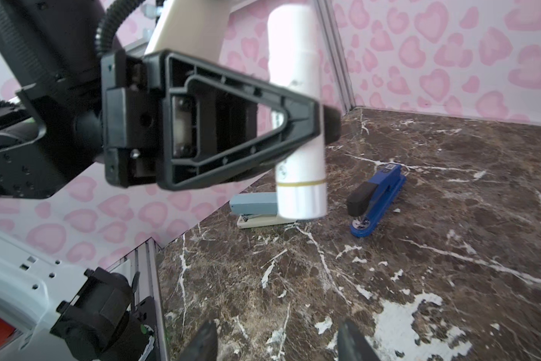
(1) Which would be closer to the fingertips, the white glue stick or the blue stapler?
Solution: The white glue stick.
